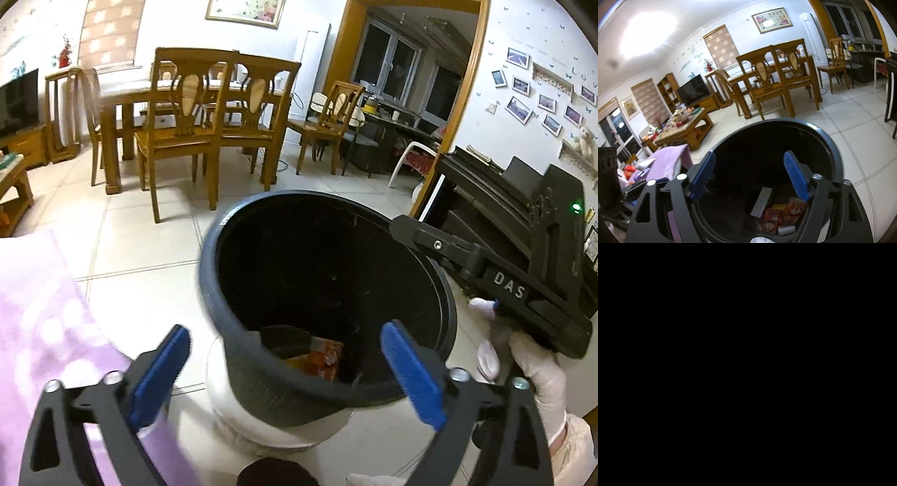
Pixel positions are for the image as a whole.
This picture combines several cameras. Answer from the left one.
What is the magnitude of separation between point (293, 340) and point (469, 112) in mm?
2088

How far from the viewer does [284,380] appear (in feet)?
0.43

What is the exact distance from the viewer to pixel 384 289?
349 millimetres

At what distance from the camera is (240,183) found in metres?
1.94

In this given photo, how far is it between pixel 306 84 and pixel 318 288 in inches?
128.60

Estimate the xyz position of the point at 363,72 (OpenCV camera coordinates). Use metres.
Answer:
(1.105, -2.865, 3.373)

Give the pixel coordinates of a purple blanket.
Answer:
[30, 311]

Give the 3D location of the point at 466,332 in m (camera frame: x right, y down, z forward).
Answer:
(1.023, 0.515, 1.194)

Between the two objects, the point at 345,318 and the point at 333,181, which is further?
the point at 333,181

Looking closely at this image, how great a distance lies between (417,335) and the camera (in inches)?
10.38

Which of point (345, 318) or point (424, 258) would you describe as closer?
point (424, 258)

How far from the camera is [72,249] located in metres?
0.98

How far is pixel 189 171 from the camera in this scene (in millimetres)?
1946

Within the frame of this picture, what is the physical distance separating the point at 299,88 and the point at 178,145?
2.36 m

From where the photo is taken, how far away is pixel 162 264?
110.9cm

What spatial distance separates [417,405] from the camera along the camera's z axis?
0.07 metres

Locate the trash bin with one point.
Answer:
[227,311]

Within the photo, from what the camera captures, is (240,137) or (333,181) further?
(333,181)

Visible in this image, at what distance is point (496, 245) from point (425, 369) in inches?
60.32
